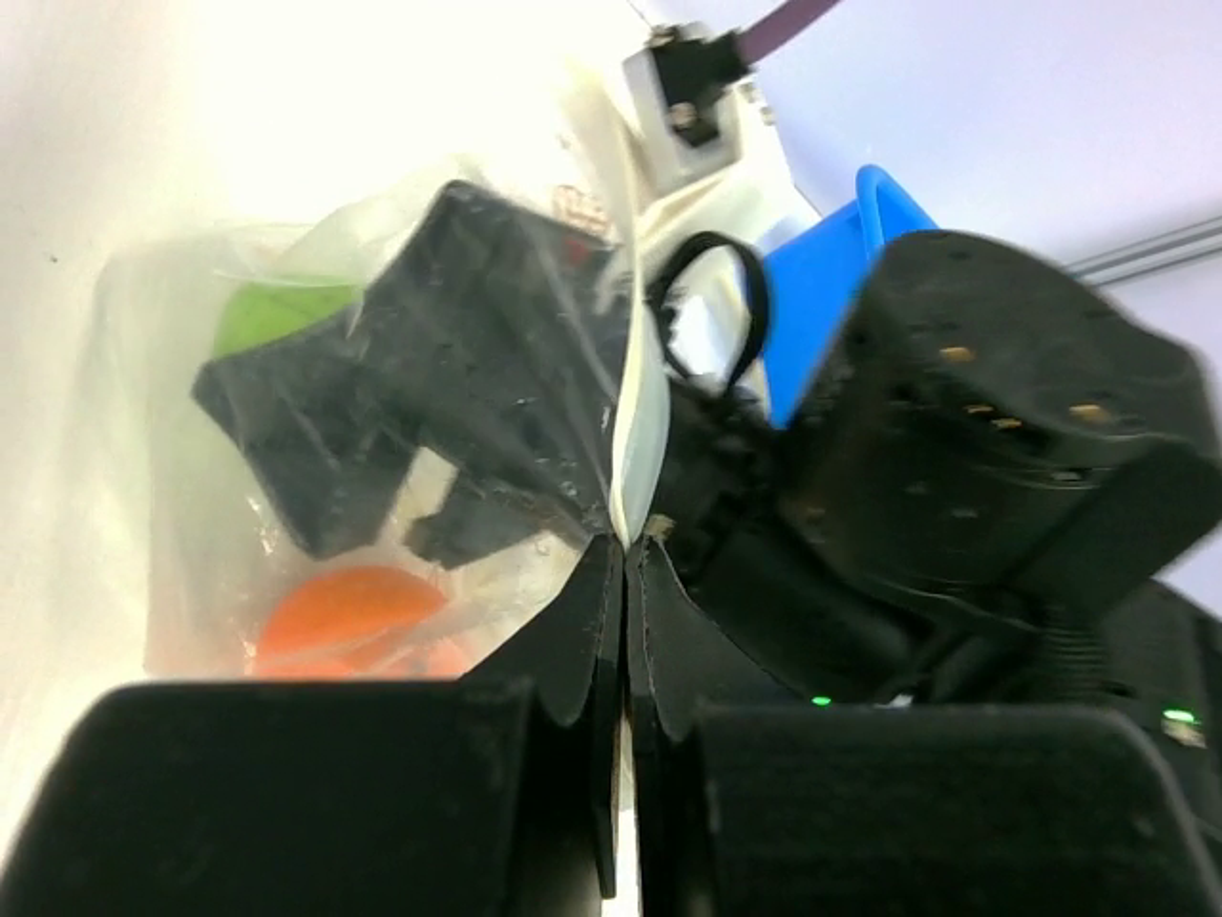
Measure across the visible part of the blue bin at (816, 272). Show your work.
True span ≈ 16.3 cm
Edge pixels: (762, 358), (895, 183)
Span in the image = sqrt((895 - 762)^2 + (358 - 183)^2) = 220 px
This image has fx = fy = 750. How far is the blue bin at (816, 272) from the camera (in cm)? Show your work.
Depth = focal length * true span / span in the image = 750 * 16.3 / 220 = 55.6 cm
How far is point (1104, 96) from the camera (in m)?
0.648
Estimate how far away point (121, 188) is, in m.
0.277
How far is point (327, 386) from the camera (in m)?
0.199
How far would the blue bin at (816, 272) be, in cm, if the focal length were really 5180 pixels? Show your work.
Depth = focal length * true span / span in the image = 5180 * 16.3 / 220 = 383.8 cm
